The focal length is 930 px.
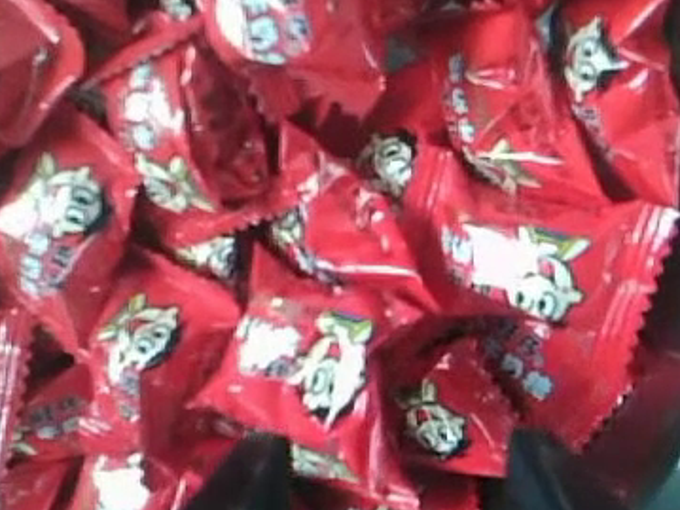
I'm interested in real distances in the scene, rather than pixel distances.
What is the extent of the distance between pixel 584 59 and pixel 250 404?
0.076m

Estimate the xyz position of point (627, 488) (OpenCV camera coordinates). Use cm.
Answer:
(4.5, 3.6, 14.4)

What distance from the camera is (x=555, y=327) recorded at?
14.5 centimetres

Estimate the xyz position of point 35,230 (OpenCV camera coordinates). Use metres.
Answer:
(-0.051, -0.004, 0.162)

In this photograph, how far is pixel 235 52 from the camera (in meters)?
0.134

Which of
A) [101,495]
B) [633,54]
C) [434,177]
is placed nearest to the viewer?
[633,54]

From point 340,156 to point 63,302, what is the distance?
5.4 centimetres

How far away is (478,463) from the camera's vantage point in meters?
0.166

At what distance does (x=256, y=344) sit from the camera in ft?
0.498

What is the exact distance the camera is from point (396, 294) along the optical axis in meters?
0.147

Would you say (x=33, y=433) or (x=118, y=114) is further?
(x=33, y=433)

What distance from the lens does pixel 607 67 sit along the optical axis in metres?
0.136

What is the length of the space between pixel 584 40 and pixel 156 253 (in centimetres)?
8.2

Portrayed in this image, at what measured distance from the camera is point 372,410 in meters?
0.145

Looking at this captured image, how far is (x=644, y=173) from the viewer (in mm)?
138

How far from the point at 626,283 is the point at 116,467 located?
99mm

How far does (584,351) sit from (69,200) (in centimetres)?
8.9

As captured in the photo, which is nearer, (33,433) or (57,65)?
(57,65)

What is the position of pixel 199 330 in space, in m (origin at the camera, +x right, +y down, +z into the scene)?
(-0.024, 0.013, 0.161)

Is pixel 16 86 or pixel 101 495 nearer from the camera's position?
pixel 16 86

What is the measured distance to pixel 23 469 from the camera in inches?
7.36

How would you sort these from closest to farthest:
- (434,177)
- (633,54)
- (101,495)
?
(633,54), (434,177), (101,495)
